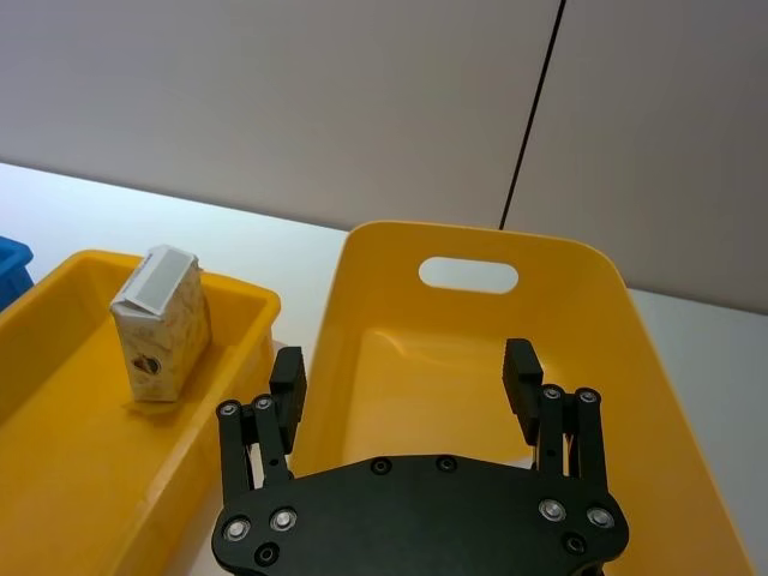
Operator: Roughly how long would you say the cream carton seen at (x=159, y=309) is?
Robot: It measures roughly 11.1 cm.
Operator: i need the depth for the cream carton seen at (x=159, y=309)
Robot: Roughly 29.4 cm.
